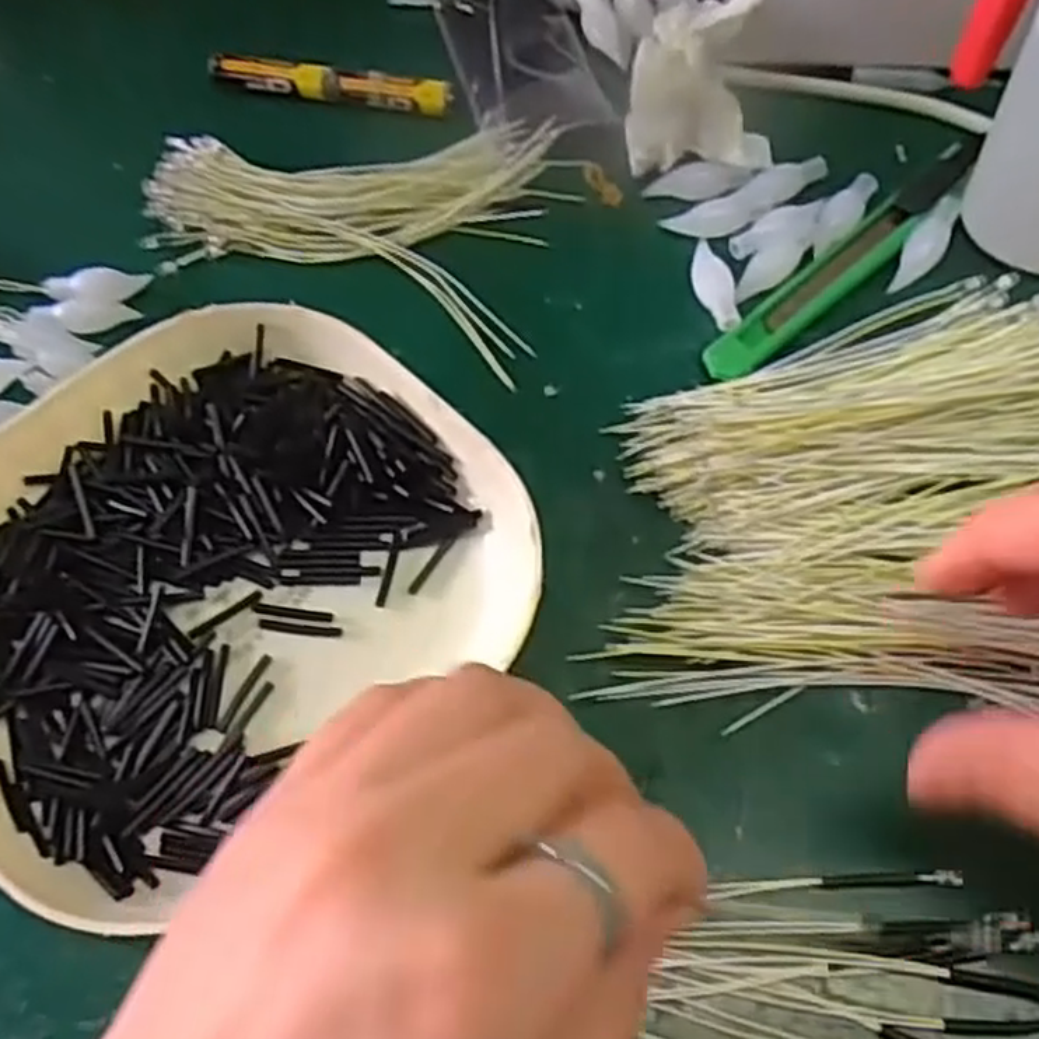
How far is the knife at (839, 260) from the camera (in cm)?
28.5
